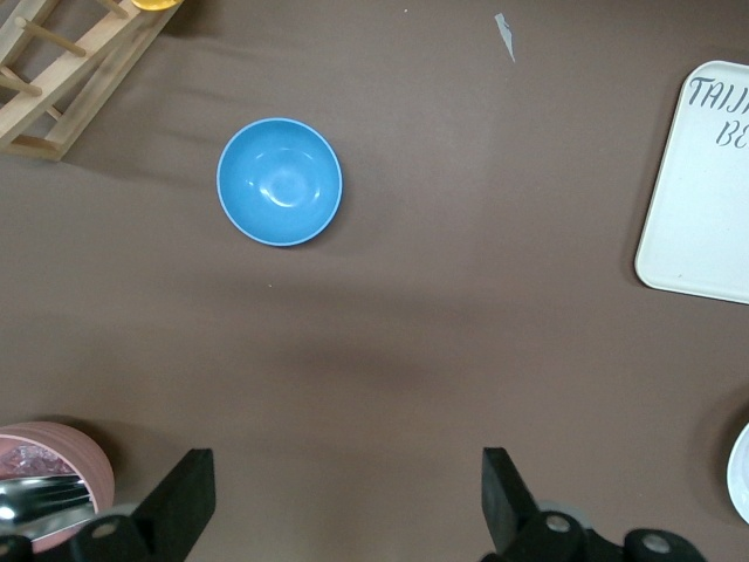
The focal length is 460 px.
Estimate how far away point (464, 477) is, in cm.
61.1
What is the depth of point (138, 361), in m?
0.58
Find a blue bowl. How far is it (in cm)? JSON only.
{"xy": [279, 180], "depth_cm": 52.5}
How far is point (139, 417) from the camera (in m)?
0.59
